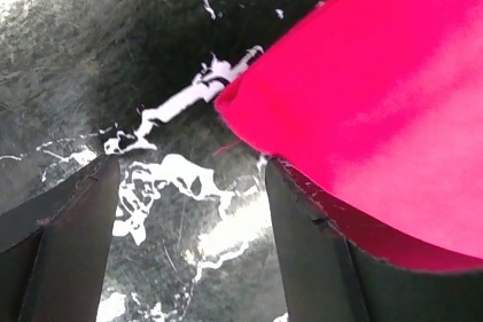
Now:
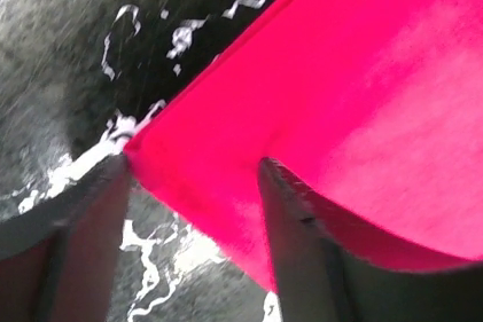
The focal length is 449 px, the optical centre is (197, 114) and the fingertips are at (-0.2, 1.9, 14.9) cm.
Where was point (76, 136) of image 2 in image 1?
[168, 77]
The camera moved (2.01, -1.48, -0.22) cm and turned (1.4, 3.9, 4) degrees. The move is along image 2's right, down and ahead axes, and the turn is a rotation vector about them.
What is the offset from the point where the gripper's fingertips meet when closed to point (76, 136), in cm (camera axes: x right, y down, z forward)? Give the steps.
Same point in image 1: (168, 77)
Lens distortion: small
With the camera's turn undone = (168, 77) rotated by (-1.4, -3.9, -4) degrees = (135, 91)
Disparity in x = 135 - 76 = 59 px
Pixels from centre = 135 - 197 = -62 px
Depth = (focal length × move right - pixels from centre × move ahead) / disparity = (449 × 2.01 - (-62) × (-0.22)) / 59 = (902.49 - 13.64) / 59 = 888.85 / 59 = 15.1 cm
Right of the camera = (x - centre x) × depth / focal length = (76 - 197) × 15.1 / 449 = -4.1 cm
Down from the camera = (y - centre y) × depth / focal length = (136 - 114) × 15.1 / 449 = 0.7 cm
Offset = (right, down, depth) - fingertips = (-4.1, 0.7, 15.1) - (-0.2, 1.9, 14.9) = (-3.9, -1.2, 0.2) cm
If I closed now, would that point be between the fingertips? maybe
